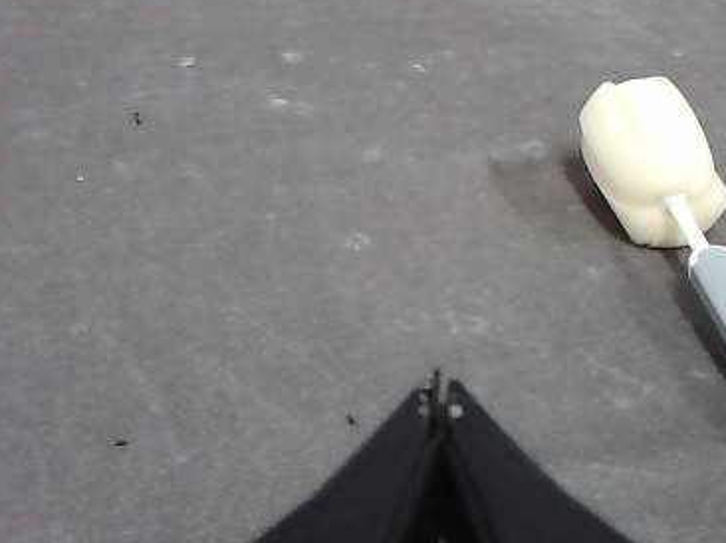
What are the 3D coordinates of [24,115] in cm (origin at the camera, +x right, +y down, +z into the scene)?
(-17.8, -8.3, 49.2)

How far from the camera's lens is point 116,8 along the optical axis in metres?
0.634

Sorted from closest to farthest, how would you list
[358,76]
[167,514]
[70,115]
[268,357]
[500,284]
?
[167,514], [268,357], [500,284], [70,115], [358,76]

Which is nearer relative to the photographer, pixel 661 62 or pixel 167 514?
pixel 167 514

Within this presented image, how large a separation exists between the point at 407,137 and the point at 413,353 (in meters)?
0.180

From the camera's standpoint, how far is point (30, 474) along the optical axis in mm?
286

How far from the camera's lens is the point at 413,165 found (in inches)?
17.90

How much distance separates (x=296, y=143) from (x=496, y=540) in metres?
0.401

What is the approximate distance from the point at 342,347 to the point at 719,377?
0.138m

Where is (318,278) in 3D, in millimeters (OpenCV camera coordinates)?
(-18, 3, 372)

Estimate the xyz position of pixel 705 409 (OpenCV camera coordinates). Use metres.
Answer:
(0.119, 0.048, 0.308)

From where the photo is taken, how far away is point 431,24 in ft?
2.045

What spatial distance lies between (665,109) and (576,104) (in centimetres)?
13.9

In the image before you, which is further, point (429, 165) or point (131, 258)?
point (429, 165)

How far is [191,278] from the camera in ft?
1.219

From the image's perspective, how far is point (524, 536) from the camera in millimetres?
87

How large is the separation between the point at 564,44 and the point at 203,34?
0.794 feet

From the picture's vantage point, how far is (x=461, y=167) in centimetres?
45.3

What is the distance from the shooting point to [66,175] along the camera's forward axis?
0.441 metres

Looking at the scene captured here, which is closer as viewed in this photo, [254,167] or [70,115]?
[254,167]

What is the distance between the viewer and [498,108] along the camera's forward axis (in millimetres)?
514

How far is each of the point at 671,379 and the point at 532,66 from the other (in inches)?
11.80

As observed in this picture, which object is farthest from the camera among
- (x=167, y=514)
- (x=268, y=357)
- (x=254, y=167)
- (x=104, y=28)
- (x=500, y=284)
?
(x=104, y=28)
